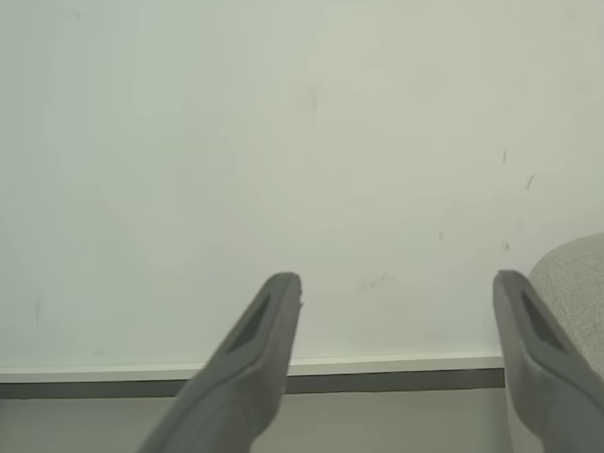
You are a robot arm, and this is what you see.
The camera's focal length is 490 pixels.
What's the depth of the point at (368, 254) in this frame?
Somewhere near 27.3 inches.

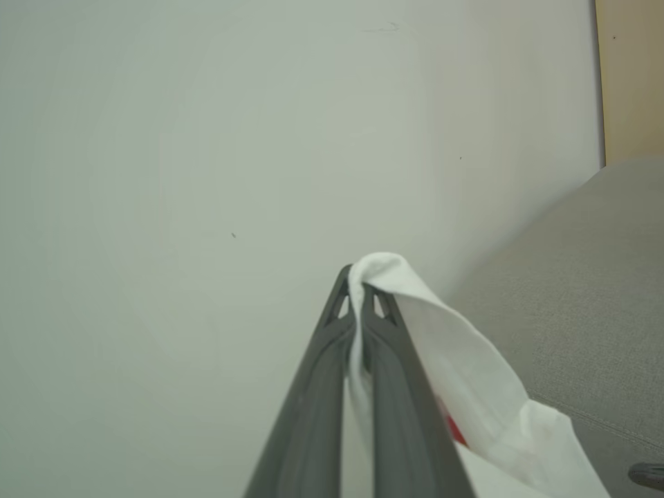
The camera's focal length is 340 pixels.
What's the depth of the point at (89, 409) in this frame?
Somewhere near 17.1 inches.

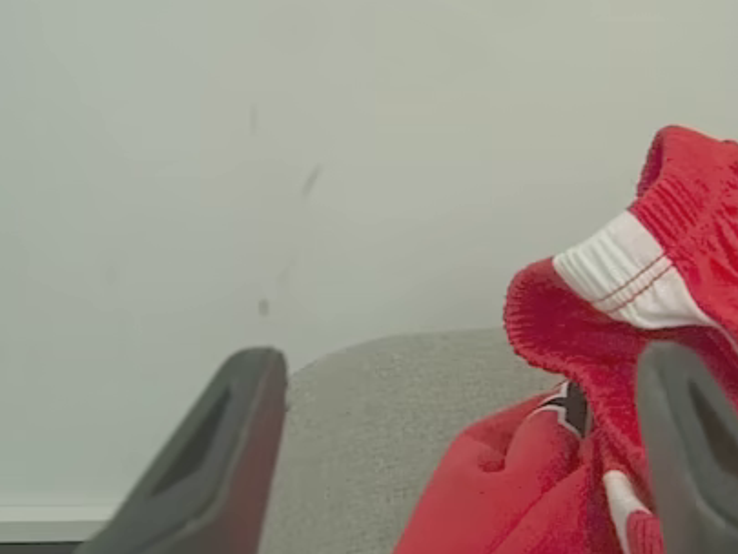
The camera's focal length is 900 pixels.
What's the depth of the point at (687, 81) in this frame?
Somewhere near 18.9 inches.

